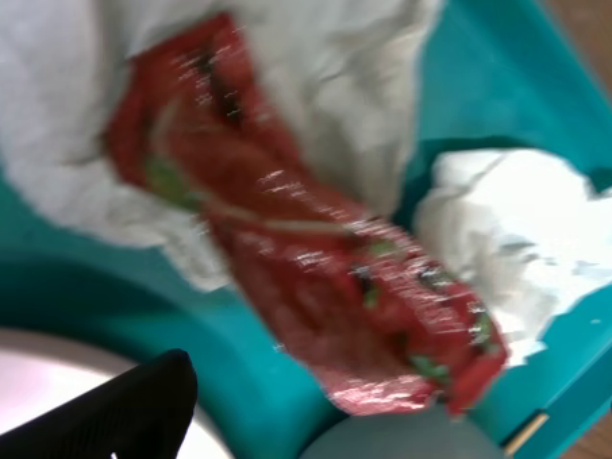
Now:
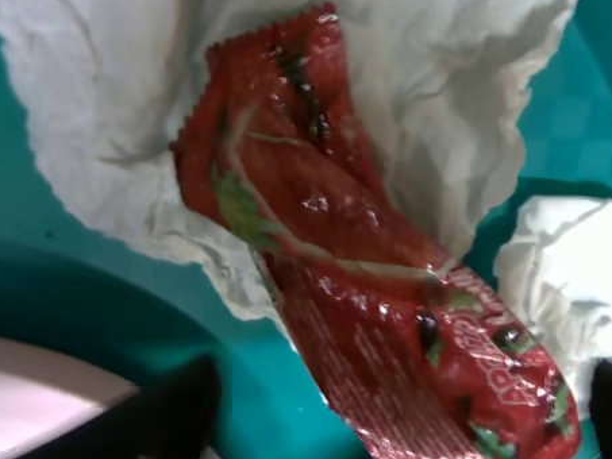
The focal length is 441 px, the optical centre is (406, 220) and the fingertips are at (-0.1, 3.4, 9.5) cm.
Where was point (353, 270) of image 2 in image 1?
[281, 229]
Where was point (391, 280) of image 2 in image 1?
[316, 235]
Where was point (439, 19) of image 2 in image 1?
[330, 11]
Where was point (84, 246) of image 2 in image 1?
[61, 244]
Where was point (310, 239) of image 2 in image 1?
[237, 206]
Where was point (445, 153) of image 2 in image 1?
[356, 124]
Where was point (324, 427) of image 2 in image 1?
[296, 385]
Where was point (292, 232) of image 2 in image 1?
[221, 201]
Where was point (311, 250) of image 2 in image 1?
[240, 214]
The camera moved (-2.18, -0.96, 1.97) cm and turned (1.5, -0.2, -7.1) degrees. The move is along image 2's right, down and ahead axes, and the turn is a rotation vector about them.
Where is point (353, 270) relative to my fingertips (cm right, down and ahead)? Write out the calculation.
Match in image 1: (281, 229)
Lens distortion: small
Without the rotation = (281, 229) rotated by (-1.5, 0.2, 7.1) degrees = (282, 225)
Shift in x = 282 - 353 = -71 px
Pixels from centre = 282 - 406 = -124 px
Depth = (focal length * move right - pixels from centre * move ahead) / shift = (441 * (-2.18) - (-124) * 1.97) / (-71) = (-961.38 - (-244.28)) / (-71) = -717.1 / (-71) = 10.1 cm
Right of the camera = (x - centre x) * depth / focal length = (353 - 406) * 10.1 / 441 = -1.2 cm
Down from the camera = (y - centre y) * depth / focal length = (270 - 220) * 10.1 / 441 = 1.1 cm
Offset = (right, down, depth) - fingertips = (-1.2, 1.1, 10.1) - (-0.1, 3.4, 9.5) = (-1.1, -2.3, 0.6) cm
Would closing now pinch that exact spot? maybe
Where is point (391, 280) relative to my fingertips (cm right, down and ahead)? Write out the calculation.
Match in image 1: (316, 235)
Lens distortion: small
Without the rotation = (316, 235) rotated by (-1.5, 0.2, 7.1) degrees = (316, 235)
Shift in x = 316 - 391 = -75 px
Pixels from centre = 316 - 406 = -90 px
Depth = (focal length * move right - pixels from centre * move ahead) / shift = (441 * (-2.18) - (-90) * 1.97) / (-75) = (-961.38 - (-177.3)) / (-75) = -784.08 / (-75) = 10.5 cm
Right of the camera = (x - centre x) * depth / focal length = (391 - 406) * 10.5 / 441 = -0.4 cm
Down from the camera = (y - centre y) * depth / focal length = (280 - 220) * 10.5 / 441 = 1.4 cm
Offset = (right, down, depth) - fingertips = (-0.4, 1.4, 10.5) - (-0.1, 3.4, 9.5) = (-0.3, -2.0, 1.0) cm
Would closing now pinch that exact spot? no
